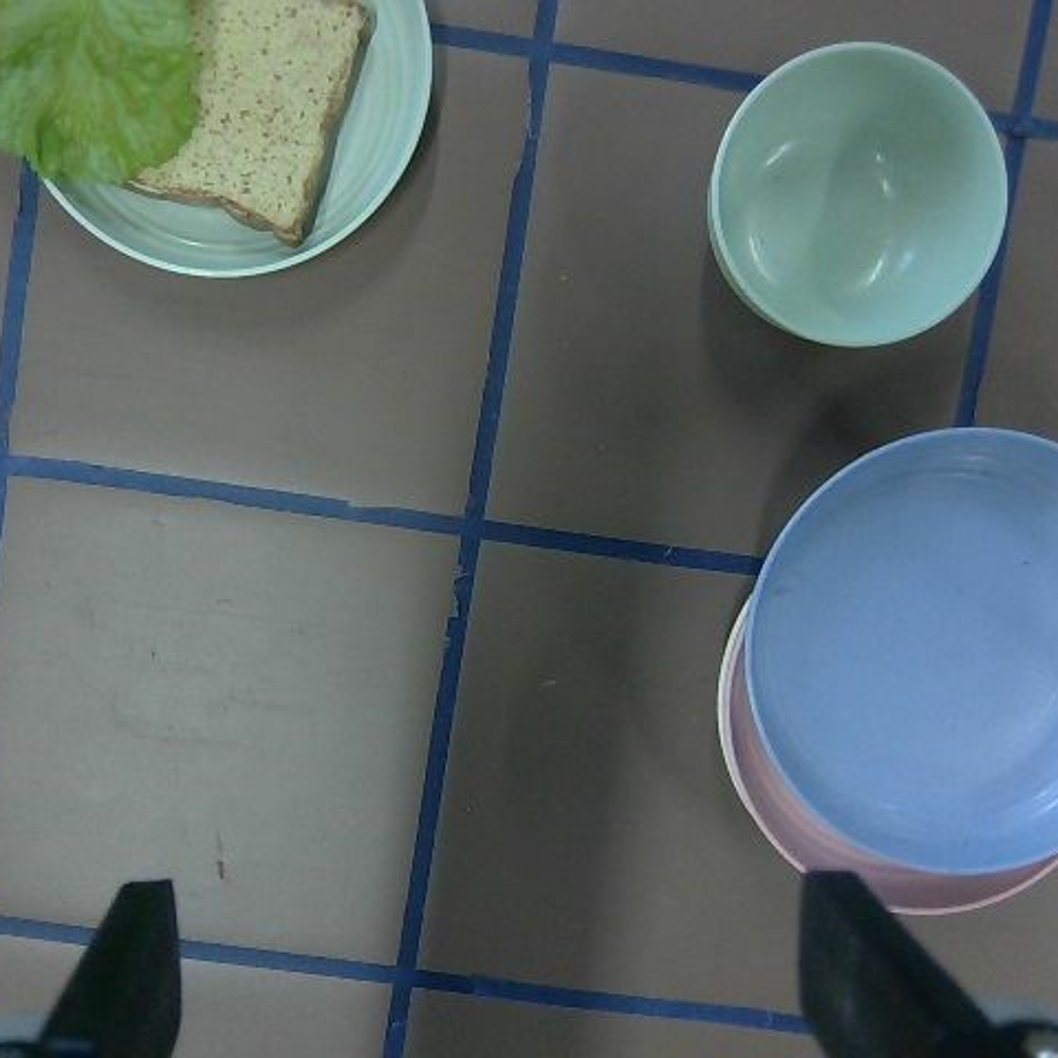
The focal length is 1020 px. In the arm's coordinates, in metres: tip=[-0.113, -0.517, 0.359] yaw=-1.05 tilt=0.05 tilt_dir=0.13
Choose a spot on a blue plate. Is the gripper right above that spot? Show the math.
Blue plate: at (922, 638)
Spot straight below the gripper: (415, 598)
Gap right in the picture ≈ 0.261 m
Gap up in the picture ≈ -0.022 m
Picture right, in the arm's axes = (cos(yaw), sin(yaw)) = (cos(-1.05), sin(-1.05)) = (0.498, -0.867)
Picture up, in the arm's axes = (-sin(yaw), cos(yaw)) = (0.867, 0.498)
Move = gap right × picture right + gap up × picture up = 0.261 × (0.498, -0.867) + (-0.022) × (0.867, 0.498) = (0.111, -0.237) m
Target = tip + move = (-0.113, -0.517) + (0.111, -0.237) = (-0.002, -0.754) m
Distance to move = √(0.111² + (-0.237)²) = 0.262 m
Lined up (within 0.02 m)? 0.262 ≥ 0.02, so no
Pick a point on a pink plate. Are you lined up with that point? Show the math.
Pink plate: at (796, 832)
Spot straight below the gripper: (415, 598)
Gap right in the picture ≈ 0.195 m
Gap up in the picture ≈ -0.121 m
Picture right, in the arm's axes = (cos(yaw), sin(yaw)) = (cos(-1.05), sin(-1.05)) = (0.498, -0.867)
Picture up, in the arm's axes = (-sin(yaw), cos(yaw)) = (0.867, 0.498)
Move = gap right × picture right + gap up × picture up = 0.195 × (0.498, -0.867) + (-0.121) × (0.867, 0.498) = (-0.008, -0.229) m
Target = tip + move = (-0.113, -0.517) + (-0.008, -0.229) = (-0.121, -0.746) m
Distance to move = √((-0.008)² + (-0.229)²) = 0.229 m
Lined up (within 0.02 m)? 0.229 ≥ 0.02, so no
